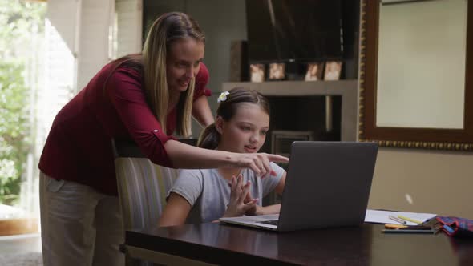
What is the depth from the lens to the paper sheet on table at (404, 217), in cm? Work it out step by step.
Edge pixels: (366, 212), (435, 216)
Real size parallel to the image plane ~ 21.0 cm
Size in pixels = sqrt((435 - 366)**2 + (216 - 212)**2) = 69 px
Focal length ~ 1040 px
Depth = focal length * real size / size in pixels = 1040 * 21.0 / 69 = 316.5 cm
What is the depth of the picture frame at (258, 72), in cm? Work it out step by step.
Edge pixels: (257, 63), (257, 82)
Real size parallel to the image plane ~ 13.8 cm
Size in pixels = 82 - 63 = 19 px
Depth = focal length * real size / size in pixels = 1040 * 13.8 / 19 = 755.4 cm
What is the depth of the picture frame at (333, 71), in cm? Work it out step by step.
Edge pixels: (333, 60), (333, 80)
Real size parallel to the image plane ~ 13.5 cm
Size in pixels = 80 - 60 = 20 px
Depth = focal length * real size / size in pixels = 1040 * 13.5 / 20 = 702.0 cm
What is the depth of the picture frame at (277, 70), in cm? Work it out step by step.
Edge pixels: (276, 62), (276, 80)
Real size parallel to the image plane ~ 12.6 cm
Size in pixels = 80 - 62 = 18 px
Depth = focal length * real size / size in pixels = 1040 * 12.6 / 18 = 728.0 cm
